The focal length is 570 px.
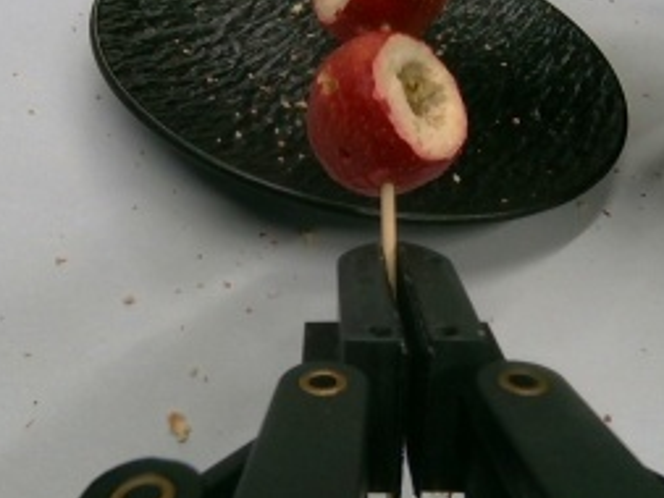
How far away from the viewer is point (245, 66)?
0.718ft

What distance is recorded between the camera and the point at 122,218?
0.173 m

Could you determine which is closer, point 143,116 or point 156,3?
point 143,116

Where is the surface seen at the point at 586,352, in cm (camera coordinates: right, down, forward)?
(7.6, 3.1, 16.9)

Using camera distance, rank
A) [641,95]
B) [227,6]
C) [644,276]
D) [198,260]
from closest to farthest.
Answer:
[198,260] → [644,276] → [227,6] → [641,95]

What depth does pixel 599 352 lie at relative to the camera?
0.169 m

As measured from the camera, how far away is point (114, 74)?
0.181 m

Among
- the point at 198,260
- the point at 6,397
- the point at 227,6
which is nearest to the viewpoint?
the point at 6,397

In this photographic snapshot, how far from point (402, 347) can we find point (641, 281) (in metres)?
0.150

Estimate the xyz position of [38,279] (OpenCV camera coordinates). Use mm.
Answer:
(-80, 8, 154)

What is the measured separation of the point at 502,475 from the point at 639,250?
170 millimetres

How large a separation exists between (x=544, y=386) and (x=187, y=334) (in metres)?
0.104

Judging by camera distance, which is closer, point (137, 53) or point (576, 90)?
point (137, 53)

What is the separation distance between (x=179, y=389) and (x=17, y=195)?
0.083 metres

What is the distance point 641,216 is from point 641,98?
91mm

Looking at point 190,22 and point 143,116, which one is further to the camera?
point 190,22

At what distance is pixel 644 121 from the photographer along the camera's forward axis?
0.859 ft

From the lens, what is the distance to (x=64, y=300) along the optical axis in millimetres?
151

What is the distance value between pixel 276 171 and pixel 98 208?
0.056m

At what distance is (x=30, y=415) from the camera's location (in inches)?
5.12

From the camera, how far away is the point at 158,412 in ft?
0.445

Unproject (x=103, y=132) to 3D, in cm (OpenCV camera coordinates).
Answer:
(-7.9, -4.0, 19.7)

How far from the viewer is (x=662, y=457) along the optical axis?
0.150 m
